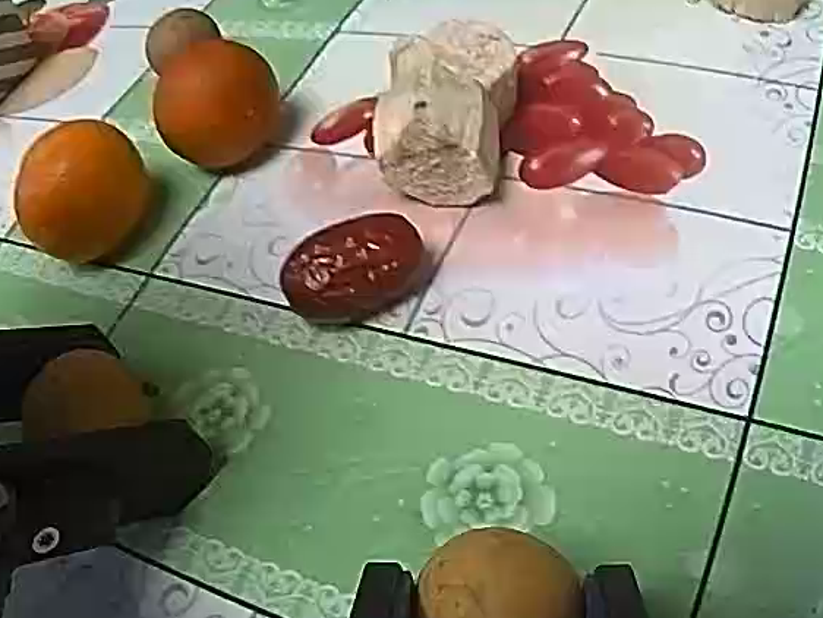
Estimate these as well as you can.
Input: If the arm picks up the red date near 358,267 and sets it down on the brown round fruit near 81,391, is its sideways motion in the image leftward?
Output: yes
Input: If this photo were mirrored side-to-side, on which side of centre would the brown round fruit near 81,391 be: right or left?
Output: right
